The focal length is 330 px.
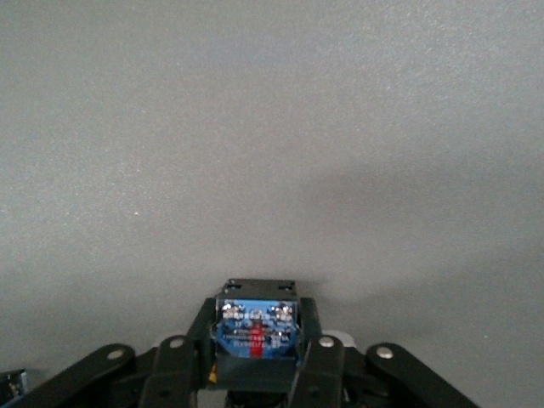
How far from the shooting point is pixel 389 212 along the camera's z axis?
15.6 cm

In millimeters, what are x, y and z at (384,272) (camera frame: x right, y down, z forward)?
(53, 32, 158)

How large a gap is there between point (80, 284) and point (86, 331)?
2.4cm

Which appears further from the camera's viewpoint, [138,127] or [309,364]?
[138,127]

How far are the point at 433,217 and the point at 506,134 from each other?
0.167 feet

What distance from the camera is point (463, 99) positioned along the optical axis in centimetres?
15.2

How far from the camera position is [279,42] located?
0.496 ft

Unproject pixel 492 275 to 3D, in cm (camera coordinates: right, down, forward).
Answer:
(10.5, 3.4, 15.7)

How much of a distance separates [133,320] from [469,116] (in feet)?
0.618

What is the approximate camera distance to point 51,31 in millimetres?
152

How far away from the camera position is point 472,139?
0.153m

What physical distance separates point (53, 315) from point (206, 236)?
0.283 feet

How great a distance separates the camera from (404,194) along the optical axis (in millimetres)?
155

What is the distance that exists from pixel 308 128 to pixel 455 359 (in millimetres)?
133

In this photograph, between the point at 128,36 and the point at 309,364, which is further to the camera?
the point at 128,36

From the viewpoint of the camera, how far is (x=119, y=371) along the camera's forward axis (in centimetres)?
10.4

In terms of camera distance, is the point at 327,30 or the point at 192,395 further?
the point at 327,30

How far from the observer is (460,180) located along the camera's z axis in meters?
0.154

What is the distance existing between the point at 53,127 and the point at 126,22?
0.060 m

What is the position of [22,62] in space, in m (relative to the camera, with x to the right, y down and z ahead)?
(-0.118, -0.067, 0.153)

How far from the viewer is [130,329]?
0.529 feet
